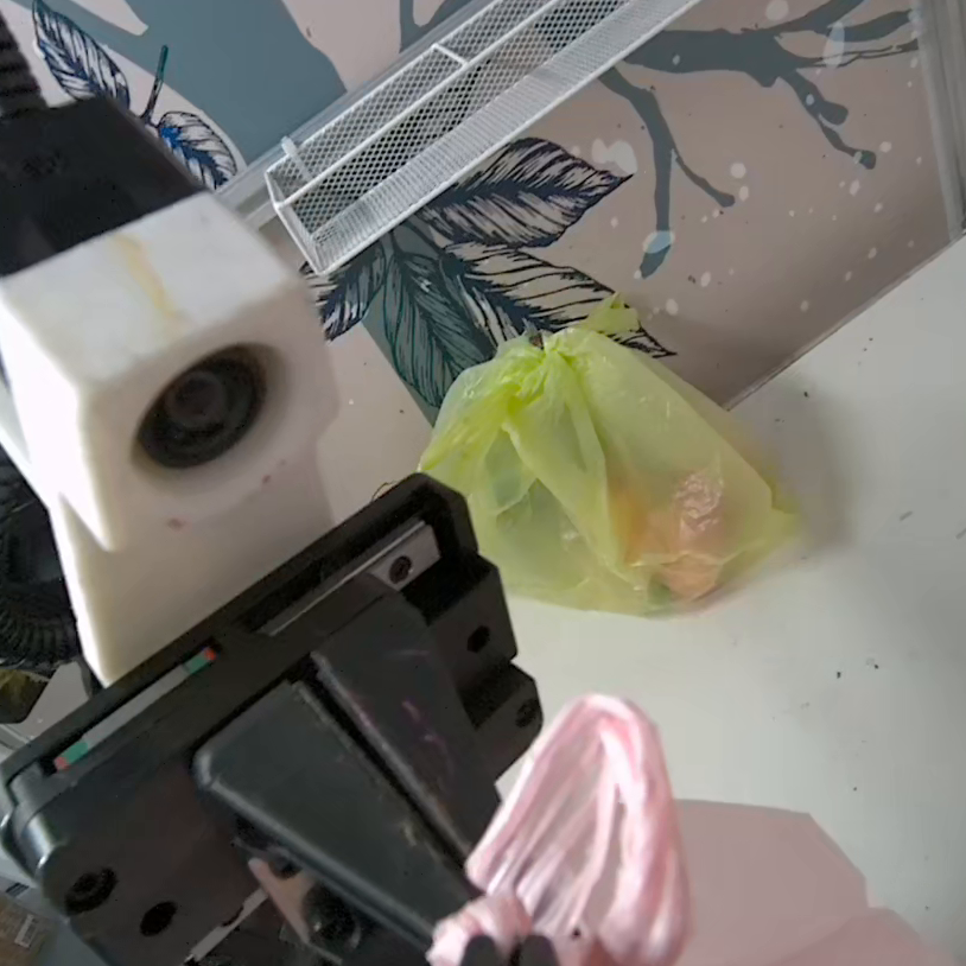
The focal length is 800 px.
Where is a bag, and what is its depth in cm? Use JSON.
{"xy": [627, 504], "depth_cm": 57.2}
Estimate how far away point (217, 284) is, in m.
0.09
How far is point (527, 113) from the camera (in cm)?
51.6
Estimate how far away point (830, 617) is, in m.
0.54
